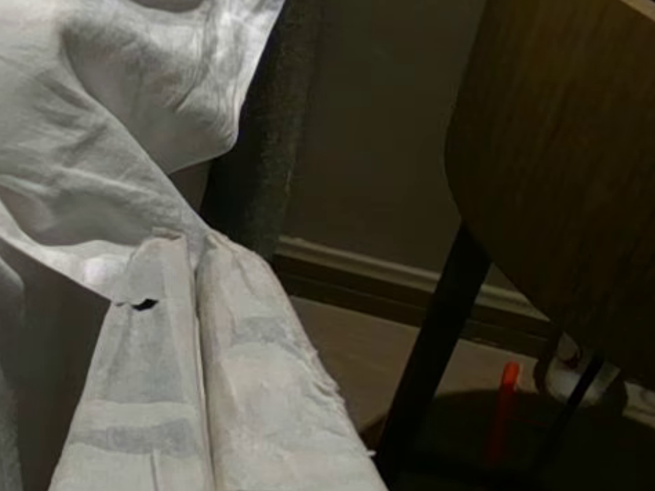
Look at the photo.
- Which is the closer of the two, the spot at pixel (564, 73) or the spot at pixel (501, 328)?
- The spot at pixel (564, 73).
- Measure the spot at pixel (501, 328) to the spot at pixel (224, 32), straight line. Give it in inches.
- 28.3 inches.
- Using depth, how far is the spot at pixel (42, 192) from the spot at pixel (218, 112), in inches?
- 5.0 inches.
